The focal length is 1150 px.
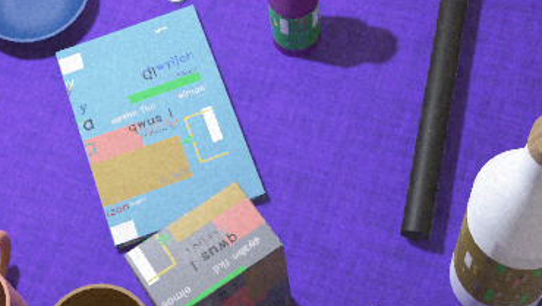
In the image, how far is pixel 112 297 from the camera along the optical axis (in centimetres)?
90.6

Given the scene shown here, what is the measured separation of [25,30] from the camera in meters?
1.08

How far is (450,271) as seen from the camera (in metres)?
0.97

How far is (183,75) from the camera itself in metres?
1.05

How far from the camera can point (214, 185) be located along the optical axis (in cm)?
100.9

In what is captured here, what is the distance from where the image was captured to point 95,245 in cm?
100.6
